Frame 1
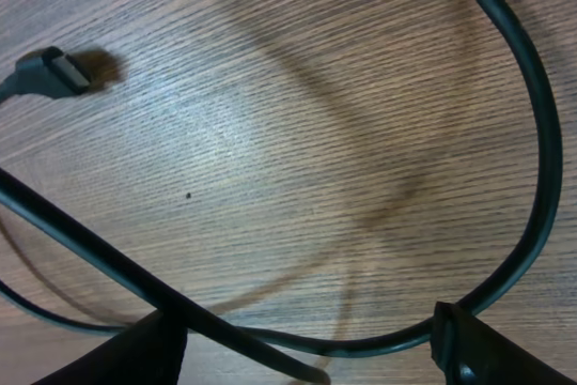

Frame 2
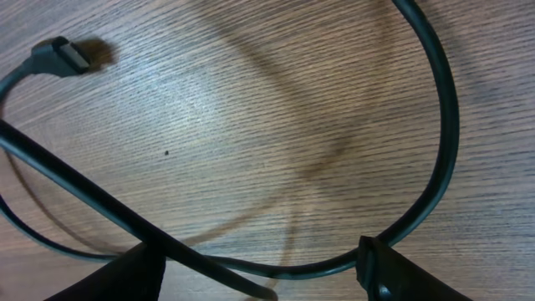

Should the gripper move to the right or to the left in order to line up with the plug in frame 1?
left
